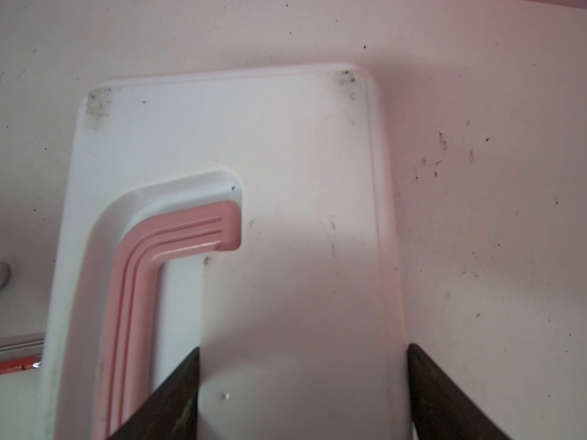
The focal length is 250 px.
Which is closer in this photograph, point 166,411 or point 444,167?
point 166,411

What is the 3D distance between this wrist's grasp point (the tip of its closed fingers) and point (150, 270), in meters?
0.070

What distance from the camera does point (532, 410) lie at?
0.174 meters

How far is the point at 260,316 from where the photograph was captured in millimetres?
87

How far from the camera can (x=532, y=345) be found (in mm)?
181

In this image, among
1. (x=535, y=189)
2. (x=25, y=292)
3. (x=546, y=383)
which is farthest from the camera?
(x=25, y=292)

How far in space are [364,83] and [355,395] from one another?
0.110 metres

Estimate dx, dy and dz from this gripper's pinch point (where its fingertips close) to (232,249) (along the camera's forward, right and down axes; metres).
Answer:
(0.004, -0.026, -0.039)

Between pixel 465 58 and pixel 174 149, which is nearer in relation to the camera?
pixel 174 149

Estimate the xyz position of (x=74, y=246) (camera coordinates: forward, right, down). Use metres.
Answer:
(0.102, -0.088, 0.010)

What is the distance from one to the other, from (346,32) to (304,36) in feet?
0.142

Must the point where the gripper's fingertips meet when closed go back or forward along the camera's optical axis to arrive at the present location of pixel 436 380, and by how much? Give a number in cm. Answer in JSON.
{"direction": "back", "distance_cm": 2.3}

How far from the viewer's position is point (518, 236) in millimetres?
196

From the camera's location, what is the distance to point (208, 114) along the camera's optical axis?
0.350ft

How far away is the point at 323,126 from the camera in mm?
100

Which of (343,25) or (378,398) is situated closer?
(378,398)

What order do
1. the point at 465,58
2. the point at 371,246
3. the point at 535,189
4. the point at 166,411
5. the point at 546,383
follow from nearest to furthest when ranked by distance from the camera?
the point at 166,411 < the point at 371,246 < the point at 546,383 < the point at 535,189 < the point at 465,58

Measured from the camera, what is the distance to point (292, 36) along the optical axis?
0.259 metres

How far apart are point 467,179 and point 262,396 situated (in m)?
0.224

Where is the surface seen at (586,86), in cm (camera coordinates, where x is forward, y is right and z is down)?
(20.9, 25.9, -11.1)

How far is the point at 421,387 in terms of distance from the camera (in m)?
0.078

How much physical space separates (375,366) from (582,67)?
0.319 metres

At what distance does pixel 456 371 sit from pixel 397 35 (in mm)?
290

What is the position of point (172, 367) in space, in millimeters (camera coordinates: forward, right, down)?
(100, -48, 55)

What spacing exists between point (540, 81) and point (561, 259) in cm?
14.9

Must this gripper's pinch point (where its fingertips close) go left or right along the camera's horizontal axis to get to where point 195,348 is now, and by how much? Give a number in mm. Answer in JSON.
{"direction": "left", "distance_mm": 38}

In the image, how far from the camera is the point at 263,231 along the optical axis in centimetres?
9.4
